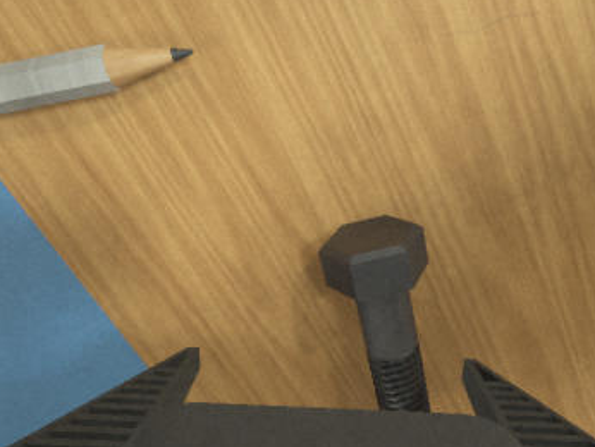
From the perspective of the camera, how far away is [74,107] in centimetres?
13.5

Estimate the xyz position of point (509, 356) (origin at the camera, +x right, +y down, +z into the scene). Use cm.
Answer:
(7.1, 4.5, 16.5)

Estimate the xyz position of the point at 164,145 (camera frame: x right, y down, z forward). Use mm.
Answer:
(-35, -20, 139)

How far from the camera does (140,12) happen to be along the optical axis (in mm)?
127

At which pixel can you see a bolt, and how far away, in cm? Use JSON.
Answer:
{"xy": [387, 318], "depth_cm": 13.5}

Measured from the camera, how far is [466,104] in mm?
136

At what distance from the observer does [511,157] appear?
0.14 meters

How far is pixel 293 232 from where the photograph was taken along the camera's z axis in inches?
5.83

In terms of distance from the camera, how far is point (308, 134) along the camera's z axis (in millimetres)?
138

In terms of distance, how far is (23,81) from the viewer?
12.3 centimetres

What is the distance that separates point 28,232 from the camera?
147 millimetres
